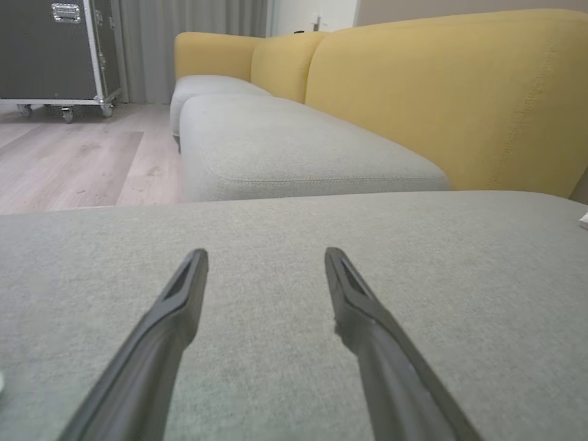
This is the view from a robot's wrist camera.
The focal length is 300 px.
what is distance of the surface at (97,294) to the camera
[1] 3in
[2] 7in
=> 2
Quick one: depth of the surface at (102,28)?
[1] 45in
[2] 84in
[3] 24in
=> 2
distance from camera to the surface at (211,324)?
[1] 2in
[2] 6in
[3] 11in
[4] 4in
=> 2
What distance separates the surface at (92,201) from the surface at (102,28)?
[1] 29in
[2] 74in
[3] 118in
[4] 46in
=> 2
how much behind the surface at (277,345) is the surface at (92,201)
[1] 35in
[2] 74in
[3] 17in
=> 1
